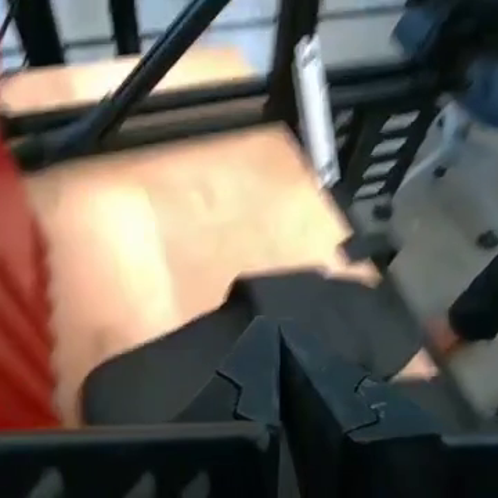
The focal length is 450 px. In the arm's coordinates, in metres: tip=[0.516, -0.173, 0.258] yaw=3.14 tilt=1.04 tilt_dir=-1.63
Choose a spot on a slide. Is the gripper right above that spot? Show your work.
Slide: pixel (163, 374)
Spot straight below the gripper: below the picture
Error right in the picture ≈ -0.046 m
Error up in the picture ≈ 0.088 m
Picture right, in the arm's axes = (cos(yaw), sin(yaw)) = (cos(3.14), sin(3.14)) = (-1.000, 0.002)
Picture up, in the arm's axes = (-sin(yaw), cos(yaw)) = (-0.002, -1.000)
Move = error right × picture right + error up × picture up = -0.046 × (-1.000, 0.002) + 0.088 × (-0.002, -1.000) = (0.046, -0.088) m
Goal = tip + move = (0.516, -0.173) + (0.046, -0.088) = (0.562, -0.261) m
Length of the move = √(0.046² + (-0.088)²) = 0.099 m
Lined up (within 0.02 m)? 0.099 ≥ 0.02, so no
